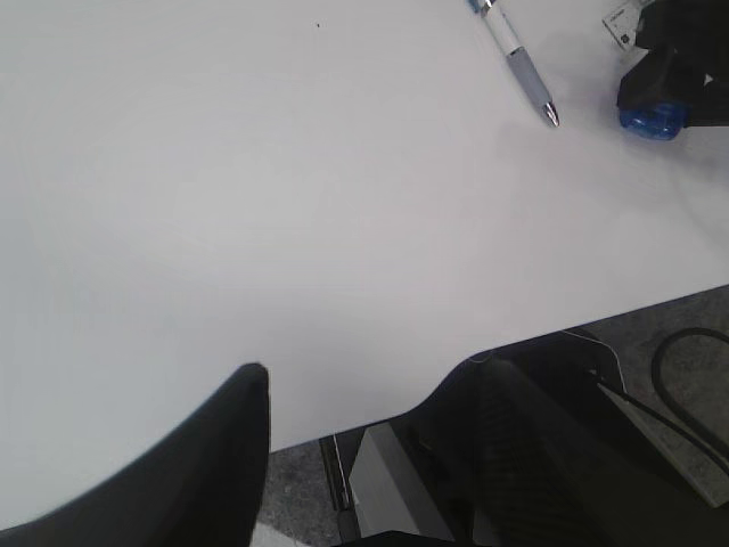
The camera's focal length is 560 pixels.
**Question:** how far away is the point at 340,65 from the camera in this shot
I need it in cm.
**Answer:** 35.6 cm

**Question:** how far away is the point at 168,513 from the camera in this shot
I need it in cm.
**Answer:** 6.8 cm

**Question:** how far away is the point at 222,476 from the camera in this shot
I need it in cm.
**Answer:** 8.7 cm

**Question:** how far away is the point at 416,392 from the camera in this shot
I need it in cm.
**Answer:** 35.5 cm

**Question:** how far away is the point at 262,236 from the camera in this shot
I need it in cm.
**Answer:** 34.6 cm

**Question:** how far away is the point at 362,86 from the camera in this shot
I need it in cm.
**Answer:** 35.7 cm

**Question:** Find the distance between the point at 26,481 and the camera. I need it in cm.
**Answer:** 32.4 cm

